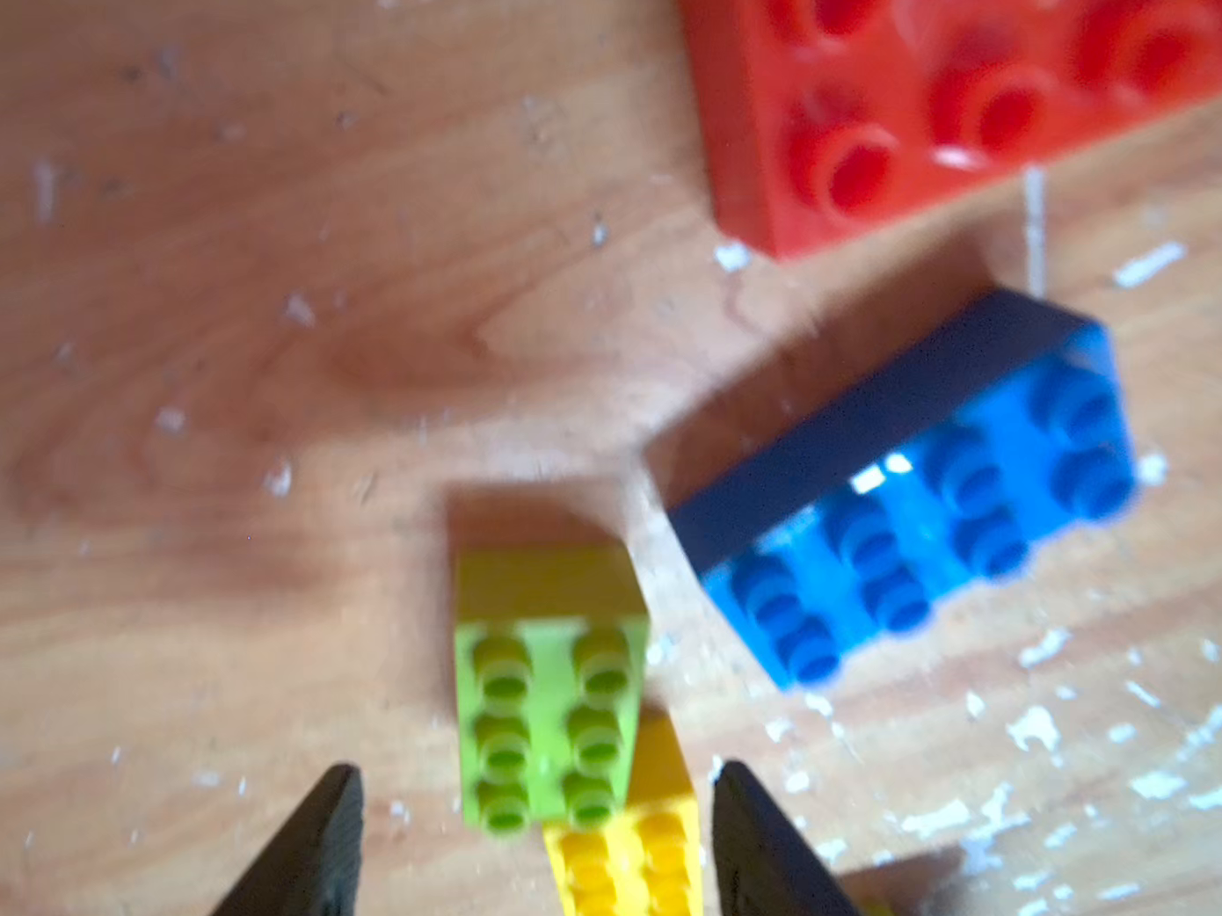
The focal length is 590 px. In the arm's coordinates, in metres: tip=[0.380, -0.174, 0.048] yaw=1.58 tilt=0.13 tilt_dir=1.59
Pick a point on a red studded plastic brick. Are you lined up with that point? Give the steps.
Red studded plastic brick: pixel (889, 71)
Going straight down, the gripper lands at: (532, 756)
Offset right in the picture ≈ 0.039 m
Offset up in the picture ≈ 0.095 m
Picture right, in the arm's axes = (cos(yaw), sin(yaw)) = (cos(1.58), sin(1.58)) = (-0.009, 1.000)
Picture up, in the arm's axes = (-sin(yaw), cos(yaw)) = (-1.000, -0.009)
Move = offset right × picture right + offset up × picture up = 0.039 × (-0.009, 1.000) + 0.095 × (-1.000, -0.009) = (-0.095, 0.038) m
Goal = tip + move = (0.380, -0.174) + (-0.095, 0.038) = (0.285, -0.136) m
Distance to move = √((-0.095)² + 0.038²) = 0.102 m
Lined up (within 0.02 m)? 0.102 ≥ 0.02, so no
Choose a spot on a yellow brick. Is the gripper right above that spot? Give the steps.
Yellow brick: pixel (625, 869)
Going straight down, the gripper lands at: (532, 756)
Offset right in the picture ≈ 0.020 m
Offset up in the picture ≈ -0.039 m
Picture right, in the arm's axes = (cos(yaw), sin(yaw)) = (cos(1.58), sin(1.58)) = (-0.009, 1.000)
Picture up, in the arm's axes = (-sin(yaw), cos(yaw)) = (-1.000, -0.009)
Move = offset right × picture right + offset up × picture up = 0.020 × (-0.009, 1.000) + (-0.039) × (-1.000, -0.009) = (0.039, 0.020) m
Goal = tip + move = (0.380, -0.174) + (0.039, 0.020) = (0.419, -0.154) m
Distance to move = √(0.039² + 0.020²) = 0.044 m
Lined up (within 0.02 m)? 0.044 ≥ 0.02, so no
